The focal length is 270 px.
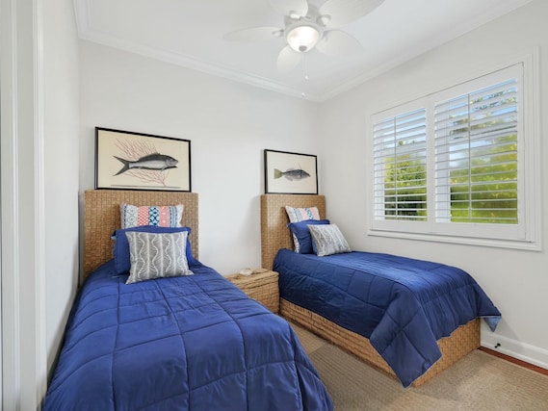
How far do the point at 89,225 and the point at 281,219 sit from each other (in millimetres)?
1959

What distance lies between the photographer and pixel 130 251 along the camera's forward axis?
1.97 m

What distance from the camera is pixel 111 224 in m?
2.29

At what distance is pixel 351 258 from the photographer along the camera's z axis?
2680mm

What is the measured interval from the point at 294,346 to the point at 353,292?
973 millimetres

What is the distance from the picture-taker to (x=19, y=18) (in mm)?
904

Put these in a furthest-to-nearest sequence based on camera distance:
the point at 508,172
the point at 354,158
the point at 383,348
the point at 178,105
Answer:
the point at 354,158 → the point at 178,105 → the point at 508,172 → the point at 383,348

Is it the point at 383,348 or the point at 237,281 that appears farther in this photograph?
the point at 237,281

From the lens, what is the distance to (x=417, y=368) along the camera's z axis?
1624mm

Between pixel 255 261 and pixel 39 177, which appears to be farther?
pixel 255 261

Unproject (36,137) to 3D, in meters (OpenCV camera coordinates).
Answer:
(-0.84, -0.24, 0.93)

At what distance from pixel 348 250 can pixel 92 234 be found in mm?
2499

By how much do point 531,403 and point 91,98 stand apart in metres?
3.84

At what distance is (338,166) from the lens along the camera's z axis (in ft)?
11.8

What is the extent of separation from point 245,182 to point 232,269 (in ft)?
3.32

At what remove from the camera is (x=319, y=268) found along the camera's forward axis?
2.52m

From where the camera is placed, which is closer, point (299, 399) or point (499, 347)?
point (299, 399)

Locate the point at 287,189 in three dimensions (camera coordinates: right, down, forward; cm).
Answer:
(18, -21, 346)

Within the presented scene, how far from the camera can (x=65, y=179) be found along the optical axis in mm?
1523

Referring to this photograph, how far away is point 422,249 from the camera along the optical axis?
2.69 metres

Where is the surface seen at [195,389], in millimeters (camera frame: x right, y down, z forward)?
(-300, 700, 1009)

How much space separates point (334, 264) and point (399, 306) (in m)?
0.74

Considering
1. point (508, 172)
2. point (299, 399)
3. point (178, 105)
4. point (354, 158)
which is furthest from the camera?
point (354, 158)
